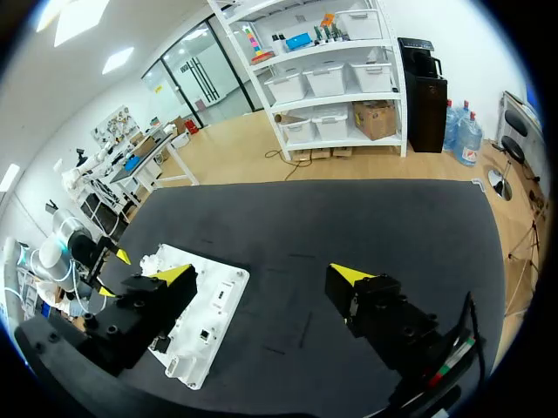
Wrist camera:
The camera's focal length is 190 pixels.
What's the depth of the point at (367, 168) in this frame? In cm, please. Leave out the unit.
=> 129.1
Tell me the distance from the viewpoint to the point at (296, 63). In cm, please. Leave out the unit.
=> 133.2
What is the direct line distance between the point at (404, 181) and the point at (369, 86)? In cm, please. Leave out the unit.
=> 107.4
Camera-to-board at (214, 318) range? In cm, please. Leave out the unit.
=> 25.8
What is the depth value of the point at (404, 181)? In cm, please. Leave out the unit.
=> 29.2
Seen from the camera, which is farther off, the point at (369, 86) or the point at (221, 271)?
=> point at (369, 86)
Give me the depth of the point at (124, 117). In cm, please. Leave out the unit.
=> 237.4
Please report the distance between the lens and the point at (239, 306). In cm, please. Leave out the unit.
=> 27.0
